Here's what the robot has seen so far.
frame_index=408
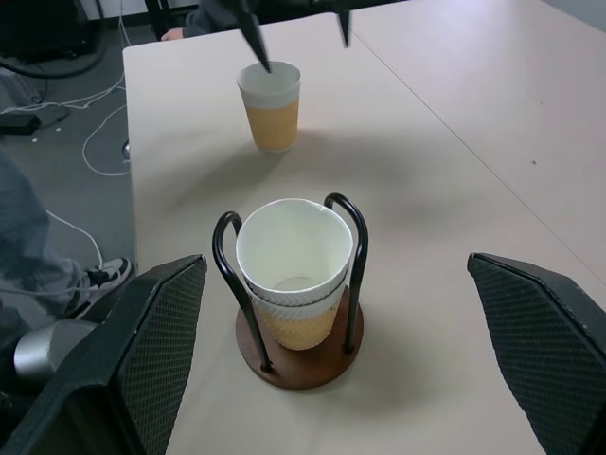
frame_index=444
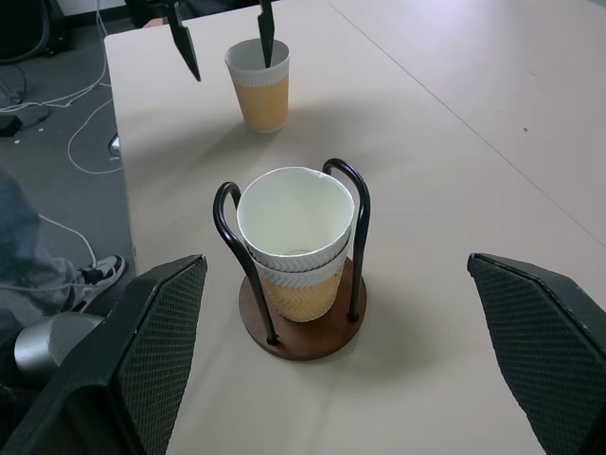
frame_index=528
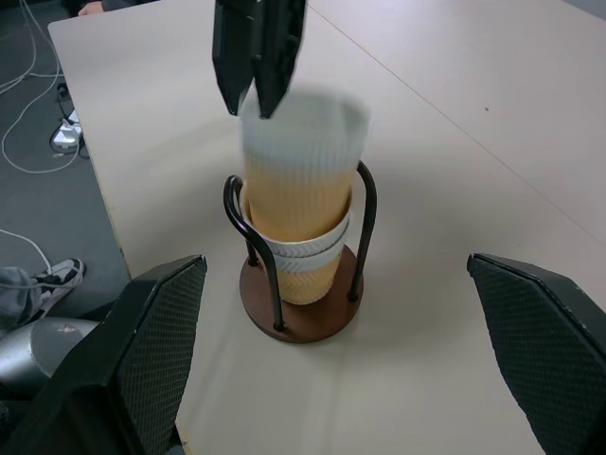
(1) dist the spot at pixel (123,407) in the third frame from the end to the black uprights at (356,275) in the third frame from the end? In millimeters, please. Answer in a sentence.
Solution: Measured in 3D, the distance from the spot at pixel (123,407) in the third frame from the end to the black uprights at (356,275) in the third frame from the end is 166 millimetres.
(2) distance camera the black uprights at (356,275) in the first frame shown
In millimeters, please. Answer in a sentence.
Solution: Seen from the camera, the black uprights at (356,275) in the first frame shown lies at a depth of 213 millimetres.
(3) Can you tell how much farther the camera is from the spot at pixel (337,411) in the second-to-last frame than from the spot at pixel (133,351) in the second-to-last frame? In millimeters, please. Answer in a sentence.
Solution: The range offset of the spot at pixel (337,411) in the second-to-last frame beyond the spot at pixel (133,351) in the second-to-last frame is 196 millimetres.
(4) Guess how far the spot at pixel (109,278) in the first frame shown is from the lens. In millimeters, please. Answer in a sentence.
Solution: Measured from the camera, the spot at pixel (109,278) in the first frame shown is 1190 millimetres away.
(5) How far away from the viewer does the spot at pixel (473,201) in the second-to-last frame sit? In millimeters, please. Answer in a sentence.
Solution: The picture puts the spot at pixel (473,201) in the second-to-last frame at a depth of 371 millimetres.
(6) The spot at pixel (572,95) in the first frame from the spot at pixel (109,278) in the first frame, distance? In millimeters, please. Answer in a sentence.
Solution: Measured in 3D, the distance from the spot at pixel (572,95) in the first frame to the spot at pixel (109,278) in the first frame is 1247 millimetres.
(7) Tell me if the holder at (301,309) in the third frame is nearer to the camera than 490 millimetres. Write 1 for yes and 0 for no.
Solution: 1
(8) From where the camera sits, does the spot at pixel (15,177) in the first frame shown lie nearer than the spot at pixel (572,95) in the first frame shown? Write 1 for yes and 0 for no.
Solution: 0
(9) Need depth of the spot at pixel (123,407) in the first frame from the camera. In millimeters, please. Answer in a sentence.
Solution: The camera sees the spot at pixel (123,407) in the first frame at a depth of 59 millimetres.
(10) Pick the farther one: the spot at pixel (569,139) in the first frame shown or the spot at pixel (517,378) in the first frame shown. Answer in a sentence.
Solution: Of the two, the spot at pixel (569,139) in the first frame shown and the spot at pixel (517,378) in the first frame shown, the farther is the spot at pixel (569,139) in the first frame shown.
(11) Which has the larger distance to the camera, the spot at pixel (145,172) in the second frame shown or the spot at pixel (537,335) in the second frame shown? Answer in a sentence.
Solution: Comparing the spot at pixel (537,335) in the second frame shown and the spot at pixel (145,172) in the second frame shown, the more distant object is the spot at pixel (145,172) in the second frame shown.
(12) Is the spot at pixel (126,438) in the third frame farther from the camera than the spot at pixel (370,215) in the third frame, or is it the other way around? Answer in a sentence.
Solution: Of the spot at pixel (126,438) in the third frame and the spot at pixel (370,215) in the third frame, the one farther from the camera is the spot at pixel (370,215) in the third frame.
